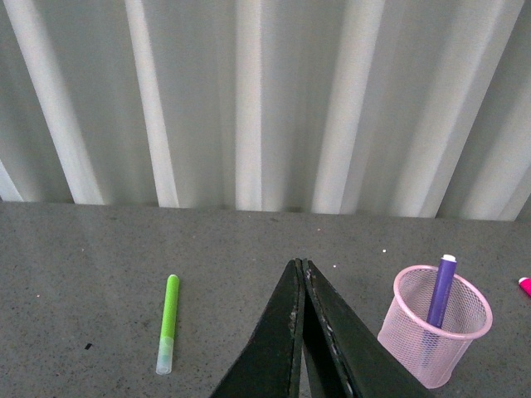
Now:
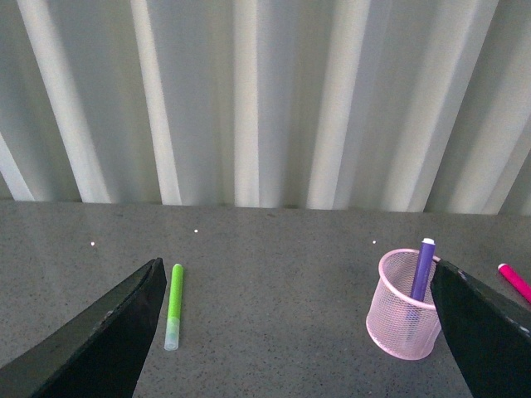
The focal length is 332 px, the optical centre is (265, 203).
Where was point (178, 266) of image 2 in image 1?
[174, 277]
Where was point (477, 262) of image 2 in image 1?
[495, 274]
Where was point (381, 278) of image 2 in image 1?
[395, 297]
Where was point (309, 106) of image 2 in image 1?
[317, 104]
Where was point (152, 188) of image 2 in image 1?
[148, 189]
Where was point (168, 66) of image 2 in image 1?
[163, 59]
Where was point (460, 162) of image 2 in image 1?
[477, 165]
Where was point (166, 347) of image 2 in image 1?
[158, 371]
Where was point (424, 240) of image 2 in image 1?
[444, 257]
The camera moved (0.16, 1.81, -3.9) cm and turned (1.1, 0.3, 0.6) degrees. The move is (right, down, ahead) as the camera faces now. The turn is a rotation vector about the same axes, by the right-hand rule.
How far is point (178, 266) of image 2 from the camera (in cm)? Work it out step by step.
Match in image 1: (174, 277)
Lens distortion: small
Without the rotation = (174, 277) rotated by (-1.1, -0.3, -0.6) degrees = (173, 285)
Parallax in y = 285 - 266 = 19 px
Pixels from centre = 285 - 203 = 82 px
Depth = (focal length * move down - pixels from centre * move ahead) / parallax = (332 * 1.81 - 82 * (-3.9)) / 19 = (600.92 - (-319.8)) / 19 = 920.72 / 19 = 48.5 cm
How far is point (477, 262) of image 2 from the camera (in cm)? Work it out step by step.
Match in image 1: (495, 274)
Lens distortion: small
Without the rotation = (495, 274) rotated by (-1.1, -0.3, -0.6) degrees = (494, 278)
Parallax in x = 494 - 477 = 17 px
Pixels from centre = 494 - 265 = 229 px
Depth = (focal length * move right - pixels from centre * move ahead) / parallax = (332 * 0.16 - 229 * (-3.9)) / 17 = (53.12 - (-893.1)) / 17 = 946.22 / 17 = 55.7 cm
